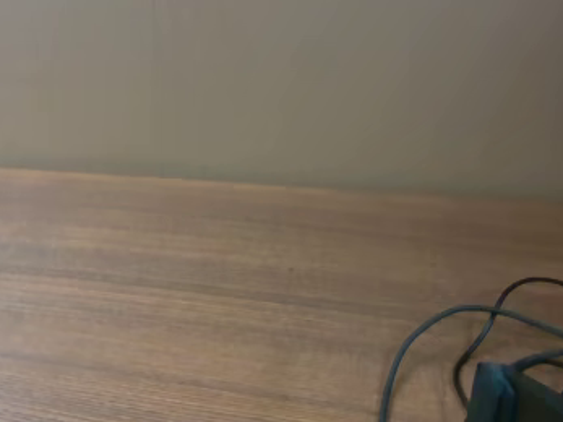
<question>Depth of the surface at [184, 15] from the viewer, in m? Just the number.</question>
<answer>0.580</answer>
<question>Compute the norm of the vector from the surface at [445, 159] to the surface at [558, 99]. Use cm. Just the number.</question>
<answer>13.0</answer>
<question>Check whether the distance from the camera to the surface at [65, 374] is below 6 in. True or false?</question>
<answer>false</answer>
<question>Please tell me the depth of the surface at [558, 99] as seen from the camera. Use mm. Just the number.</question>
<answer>591</answer>
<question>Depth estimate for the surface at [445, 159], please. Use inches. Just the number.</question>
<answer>24.8</answer>
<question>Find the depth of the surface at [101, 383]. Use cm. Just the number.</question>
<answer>34.2</answer>
